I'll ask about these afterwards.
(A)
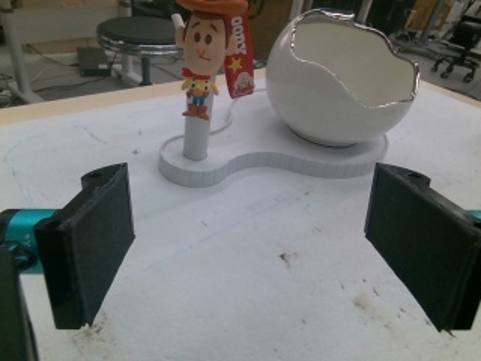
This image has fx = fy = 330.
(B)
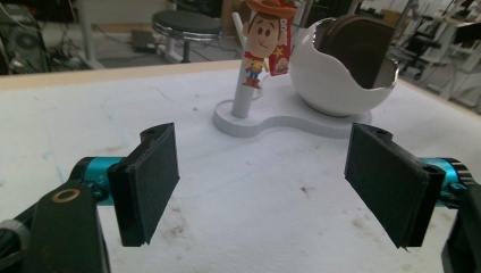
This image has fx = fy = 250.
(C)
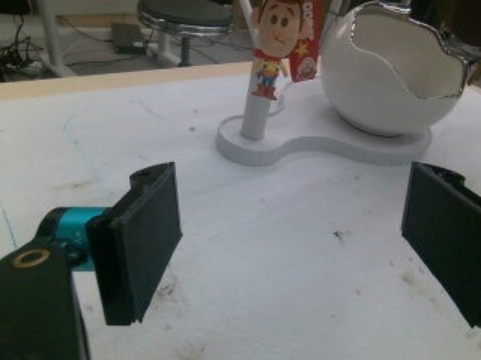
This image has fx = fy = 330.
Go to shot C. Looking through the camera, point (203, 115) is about 12.4 inches away.
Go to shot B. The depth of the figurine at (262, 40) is 7.7 inches.
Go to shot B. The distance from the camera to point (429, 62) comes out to 139.7 inches.
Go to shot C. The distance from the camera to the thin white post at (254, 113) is 10.2 inches.
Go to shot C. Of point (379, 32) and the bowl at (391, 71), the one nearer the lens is the bowl at (391, 71).
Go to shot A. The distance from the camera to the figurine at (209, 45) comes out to 7.0 inches.
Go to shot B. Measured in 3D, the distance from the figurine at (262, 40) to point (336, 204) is 6.1 inches.
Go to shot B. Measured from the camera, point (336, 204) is 8.6 inches away.
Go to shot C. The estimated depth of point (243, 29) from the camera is 105.9 inches.
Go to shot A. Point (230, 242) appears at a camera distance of 8.4 inches.
